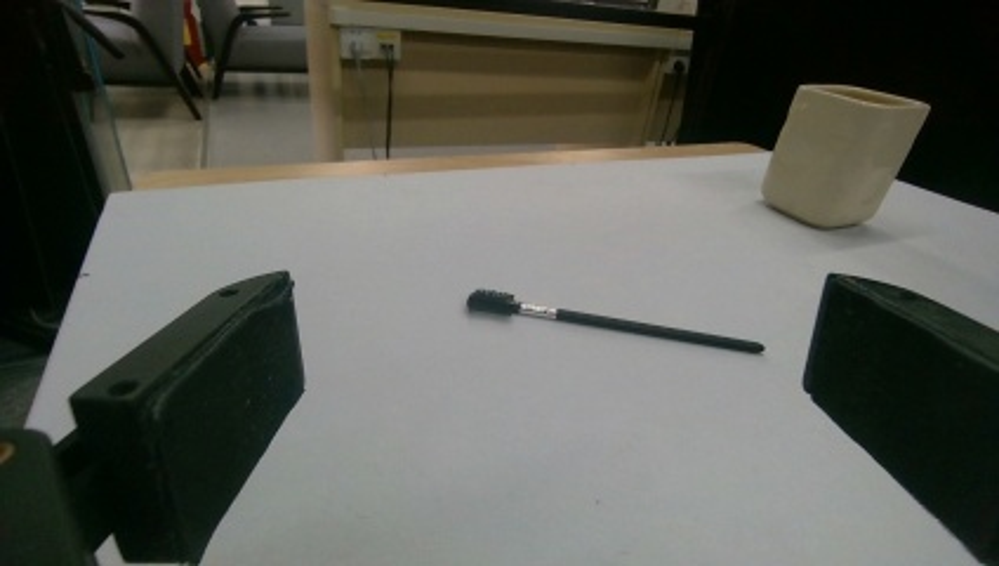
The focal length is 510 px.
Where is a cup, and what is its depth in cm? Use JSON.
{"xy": [851, 126], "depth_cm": 40.8}
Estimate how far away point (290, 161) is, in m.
2.417
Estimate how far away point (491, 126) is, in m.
1.792
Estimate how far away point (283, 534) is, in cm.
16.8
